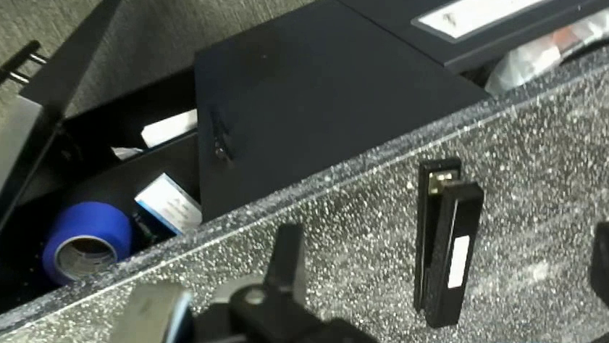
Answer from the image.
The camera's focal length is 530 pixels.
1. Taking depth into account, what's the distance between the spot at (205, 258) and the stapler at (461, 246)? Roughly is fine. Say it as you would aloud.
nine inches
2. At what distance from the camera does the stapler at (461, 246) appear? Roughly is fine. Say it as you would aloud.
seventeen inches
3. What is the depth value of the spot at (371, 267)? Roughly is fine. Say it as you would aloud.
nineteen inches
